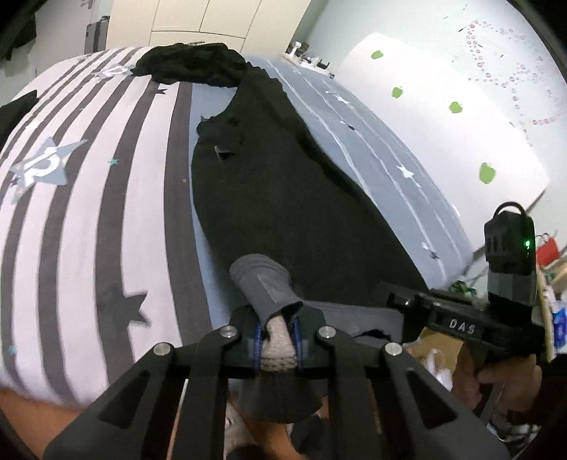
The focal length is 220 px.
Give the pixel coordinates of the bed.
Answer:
[106, 219]

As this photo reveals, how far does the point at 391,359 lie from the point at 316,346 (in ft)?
0.09

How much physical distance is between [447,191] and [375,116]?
1.803 ft

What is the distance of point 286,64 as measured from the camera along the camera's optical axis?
1.05m

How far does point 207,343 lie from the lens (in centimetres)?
7.2

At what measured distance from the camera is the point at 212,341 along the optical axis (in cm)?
7.3

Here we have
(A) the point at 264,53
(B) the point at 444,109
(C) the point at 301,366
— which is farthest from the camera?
(A) the point at 264,53

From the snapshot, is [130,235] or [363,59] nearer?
[130,235]

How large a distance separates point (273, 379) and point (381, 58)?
4.993ft

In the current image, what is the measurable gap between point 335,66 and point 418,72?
28.50 inches

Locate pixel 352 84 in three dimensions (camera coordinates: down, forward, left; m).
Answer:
(-0.945, 1.113, -0.475)

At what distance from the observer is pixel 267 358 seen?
0.07m

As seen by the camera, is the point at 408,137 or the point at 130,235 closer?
the point at 130,235

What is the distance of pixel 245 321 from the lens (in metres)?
0.09

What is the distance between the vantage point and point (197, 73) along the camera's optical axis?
54.4 cm

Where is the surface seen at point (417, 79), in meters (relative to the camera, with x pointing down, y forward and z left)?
(-0.790, 0.748, -0.728)

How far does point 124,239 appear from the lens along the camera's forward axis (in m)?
0.21

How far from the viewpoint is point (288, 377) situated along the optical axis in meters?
0.07
